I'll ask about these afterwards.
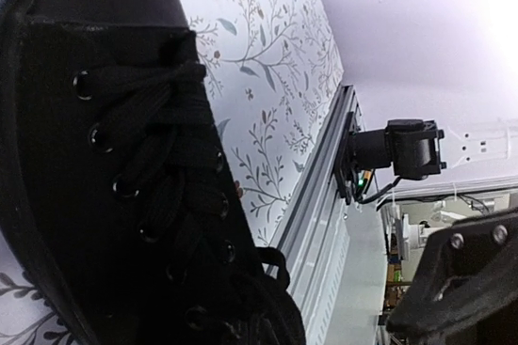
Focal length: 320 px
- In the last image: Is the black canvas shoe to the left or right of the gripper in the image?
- Left.
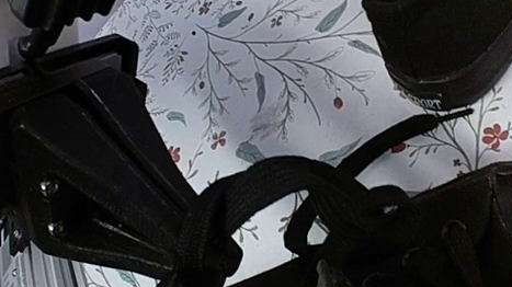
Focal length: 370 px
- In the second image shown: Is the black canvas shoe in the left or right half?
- Right.
